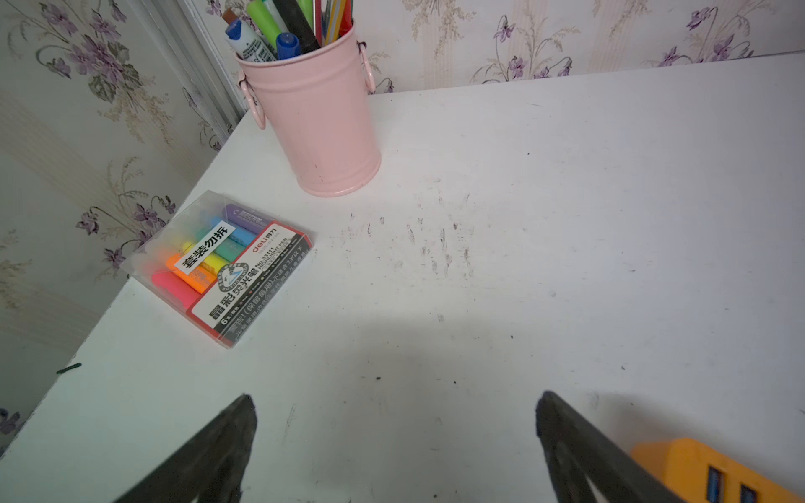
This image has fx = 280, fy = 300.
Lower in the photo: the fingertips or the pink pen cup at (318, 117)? The fingertips.
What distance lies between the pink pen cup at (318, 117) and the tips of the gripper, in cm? ~21.7 cm.
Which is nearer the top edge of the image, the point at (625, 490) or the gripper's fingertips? The gripper's fingertips.
